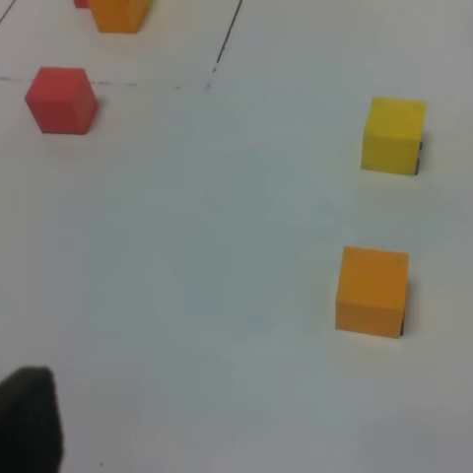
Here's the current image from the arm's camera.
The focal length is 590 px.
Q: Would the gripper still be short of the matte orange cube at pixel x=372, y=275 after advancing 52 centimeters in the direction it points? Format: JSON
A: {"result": false}
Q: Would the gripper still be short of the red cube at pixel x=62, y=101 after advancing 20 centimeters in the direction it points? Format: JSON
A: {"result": true}
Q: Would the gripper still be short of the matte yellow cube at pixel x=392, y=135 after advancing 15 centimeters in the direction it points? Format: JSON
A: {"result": true}
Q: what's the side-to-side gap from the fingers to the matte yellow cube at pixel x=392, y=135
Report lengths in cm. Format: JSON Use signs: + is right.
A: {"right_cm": 10.0}
